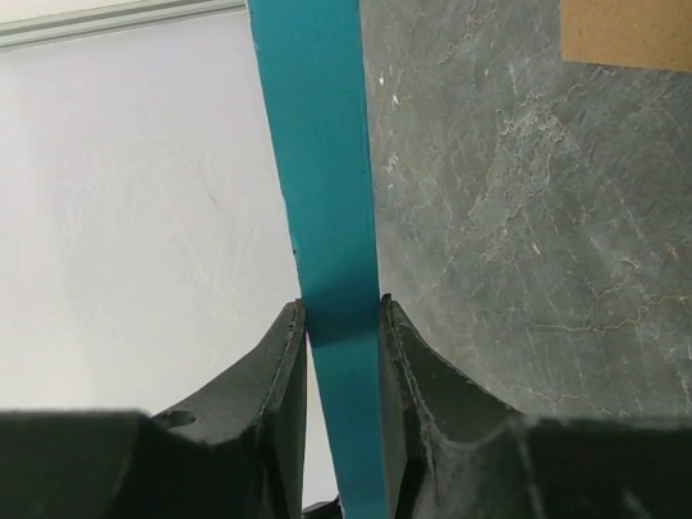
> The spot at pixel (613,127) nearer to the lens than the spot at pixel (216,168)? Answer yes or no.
yes
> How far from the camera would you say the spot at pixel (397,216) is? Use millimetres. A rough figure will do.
408mm
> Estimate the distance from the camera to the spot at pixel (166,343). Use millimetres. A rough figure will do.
876mm
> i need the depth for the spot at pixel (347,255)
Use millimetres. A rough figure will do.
124mm
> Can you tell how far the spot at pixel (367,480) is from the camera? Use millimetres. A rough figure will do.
162mm
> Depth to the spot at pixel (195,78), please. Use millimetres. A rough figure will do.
904mm
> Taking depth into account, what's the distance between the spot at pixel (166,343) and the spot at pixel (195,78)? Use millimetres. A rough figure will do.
432mm
